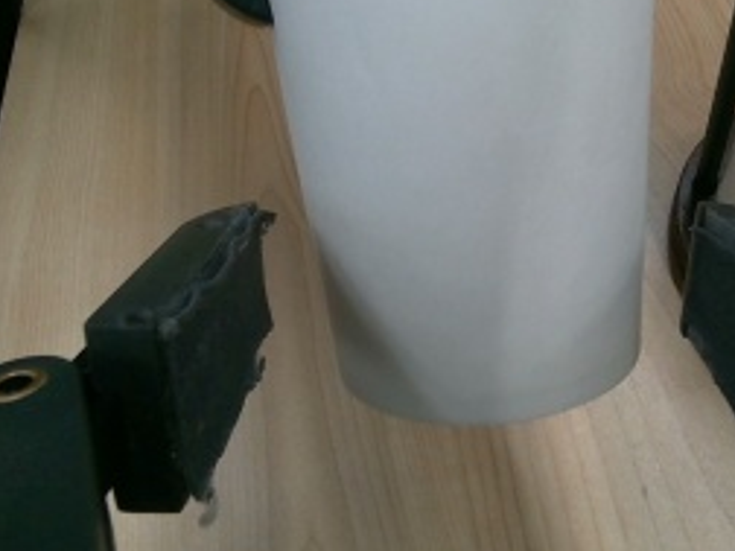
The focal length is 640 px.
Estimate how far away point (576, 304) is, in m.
0.104
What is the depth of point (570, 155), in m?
0.095
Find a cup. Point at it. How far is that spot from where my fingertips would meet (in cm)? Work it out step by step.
Where the fingertips would meet: at (474, 246), depth ~ 11.2 cm
Cup: at (473, 123), depth ~ 9.1 cm
Forward = object depth - fingertip depth = 9.1 - 11.2 = -2.1 cm
Right of the fingertips ~ -0.2 cm
Down from the fingertips ~ -1.9 cm
Straight-line distance = sqrt(forward**2 + right**2 + down**2) = sqrt((-2.1)**2 + (-0.2)**2 + (-1.9)**2) = 2.8 cm
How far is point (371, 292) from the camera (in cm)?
10.6
